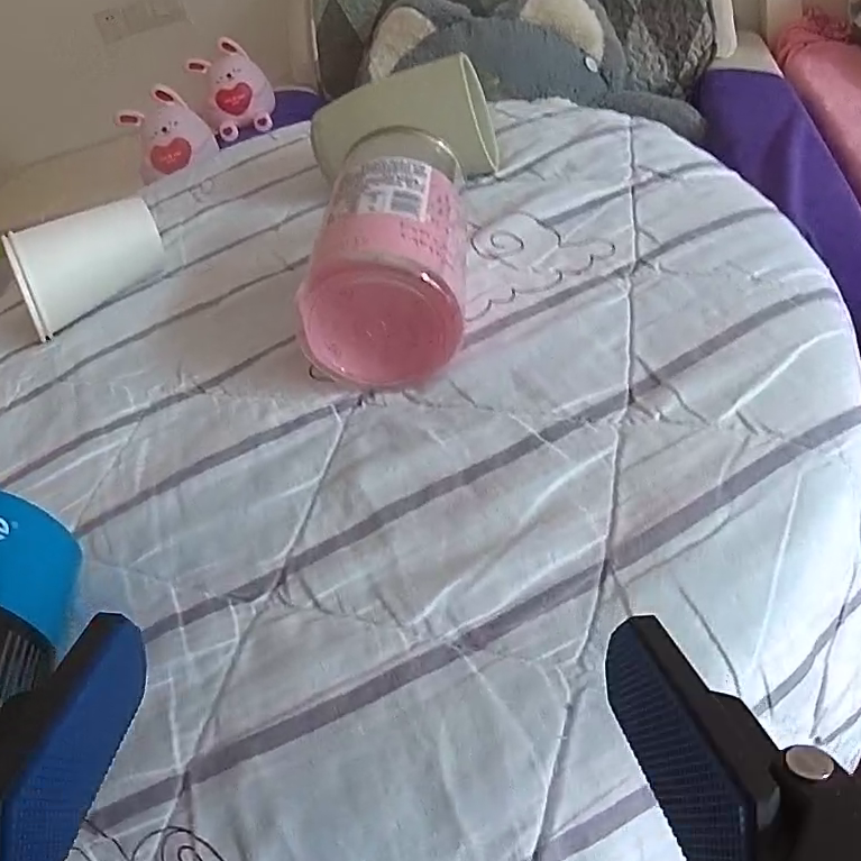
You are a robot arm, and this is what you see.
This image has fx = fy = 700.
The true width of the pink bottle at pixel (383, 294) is 60 millimetres.
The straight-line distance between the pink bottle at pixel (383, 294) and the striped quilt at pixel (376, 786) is 172 millimetres.
